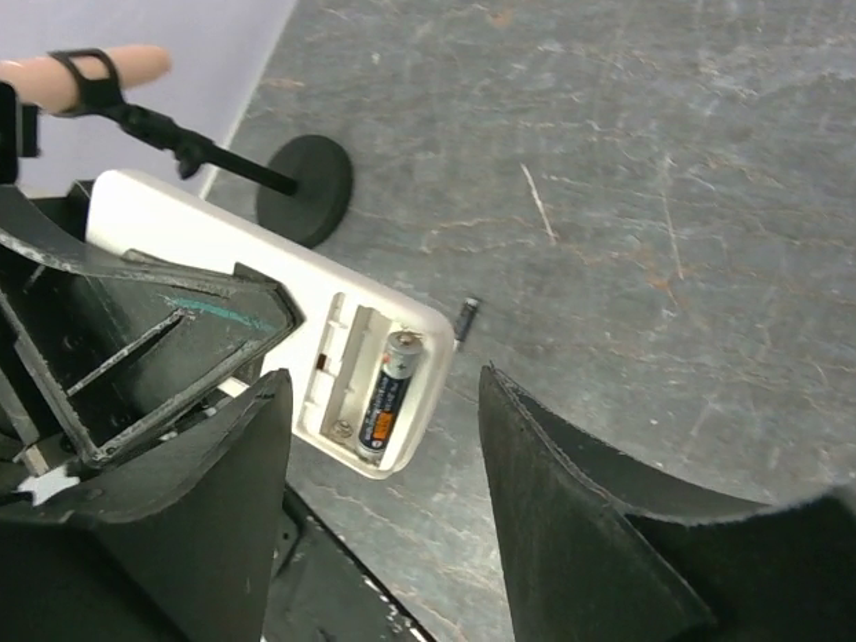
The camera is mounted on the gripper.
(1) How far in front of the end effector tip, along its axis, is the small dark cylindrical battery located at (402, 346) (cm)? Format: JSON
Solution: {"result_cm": 1.3}
